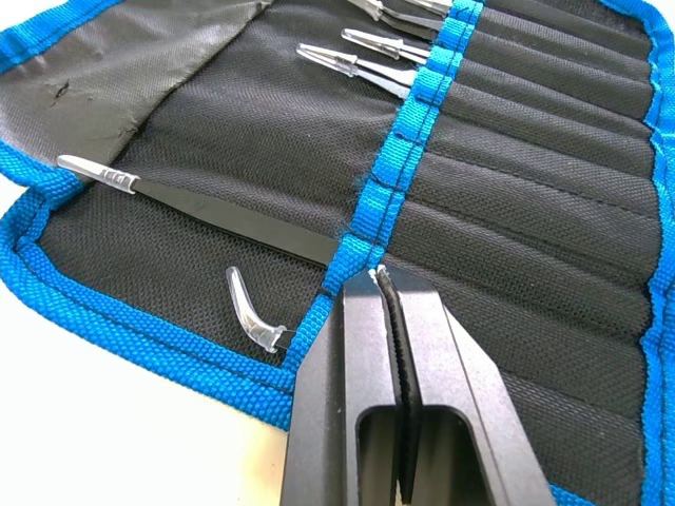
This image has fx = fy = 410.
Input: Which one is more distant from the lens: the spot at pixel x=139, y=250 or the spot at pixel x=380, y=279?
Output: The spot at pixel x=139, y=250 is further away.
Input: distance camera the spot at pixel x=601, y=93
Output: 16.1cm.
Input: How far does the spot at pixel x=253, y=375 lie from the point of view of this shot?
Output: Approximately 9.1cm.
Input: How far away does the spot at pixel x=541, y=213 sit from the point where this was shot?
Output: Estimated at 11.6cm.
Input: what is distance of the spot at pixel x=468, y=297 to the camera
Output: Its depth is about 11.0cm.
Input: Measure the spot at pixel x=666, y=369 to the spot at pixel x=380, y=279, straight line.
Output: Somewhere around 7.8cm.
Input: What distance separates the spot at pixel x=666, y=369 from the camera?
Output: The camera is 10.0cm from the spot at pixel x=666, y=369.
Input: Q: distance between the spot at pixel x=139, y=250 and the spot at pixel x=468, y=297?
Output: I'd say 8.7cm.
